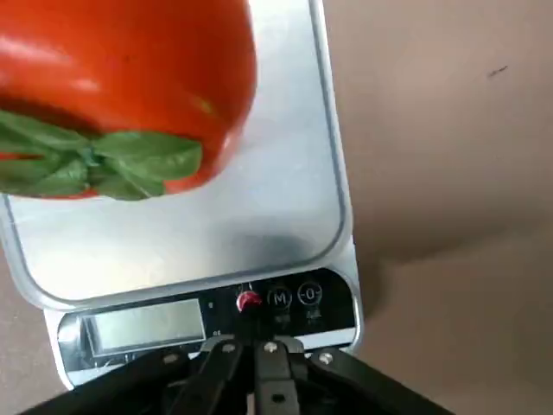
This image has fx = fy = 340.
Is the red button at pixel 249,302 more distant from the camera than 0.087 m? Yes
What's the range from the camera to the spot at 192,117, in metres? Digits only. 0.073
Length of the straight line joining the red button at pixel 249,302 and the spot at 42,279, in metres? Digits only. 0.088
Need depth of the spot at 39,386 from the camera. Use metres. Digits only. 0.178
What is the depth value of the spot at 379,42, in metres? Digits only. 0.167
